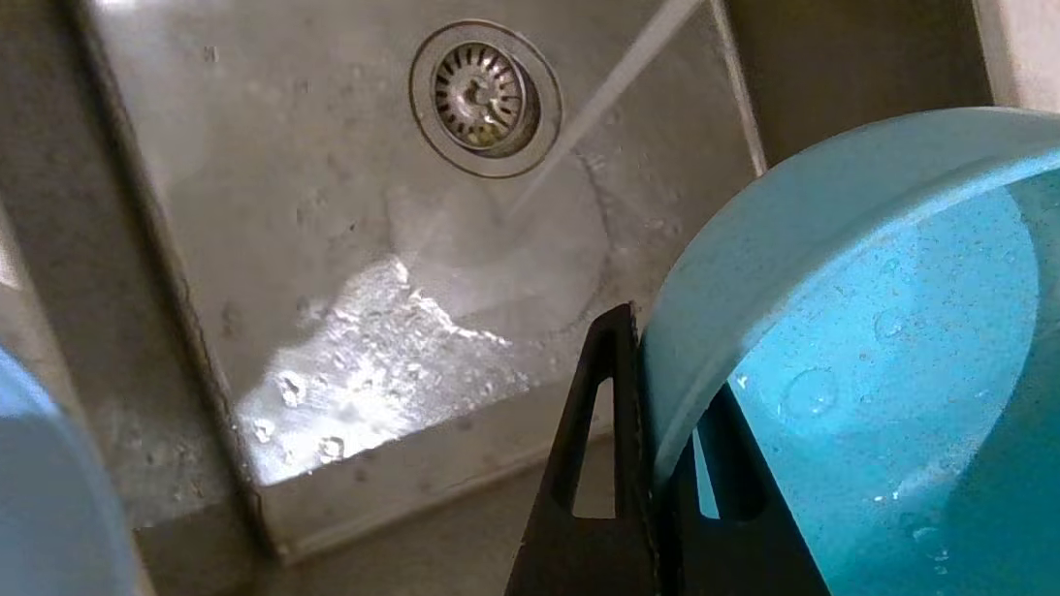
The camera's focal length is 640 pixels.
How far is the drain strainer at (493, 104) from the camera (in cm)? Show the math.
Actual span ≈ 11.4 cm
Opposite edges: (416, 58), (553, 140)
Span in the image = √((553 - 416)² + (140 - 58)²) = 160 px
Depth = focal length × actual span / span in the image = 640 × 11.4 / 160 = 45.6 cm
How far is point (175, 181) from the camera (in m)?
0.381
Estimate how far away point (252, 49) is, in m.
0.402
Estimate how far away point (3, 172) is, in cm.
21.0
